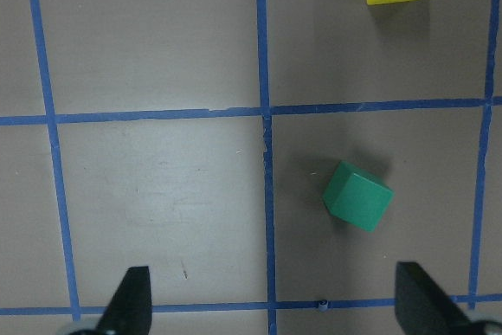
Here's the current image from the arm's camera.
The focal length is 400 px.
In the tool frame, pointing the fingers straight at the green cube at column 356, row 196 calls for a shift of 10.5 centimetres to the right and 4.0 centimetres down.
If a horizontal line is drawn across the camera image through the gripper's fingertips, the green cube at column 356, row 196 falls above it.
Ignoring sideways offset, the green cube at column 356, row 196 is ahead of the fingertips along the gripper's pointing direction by 24.5 centimetres.
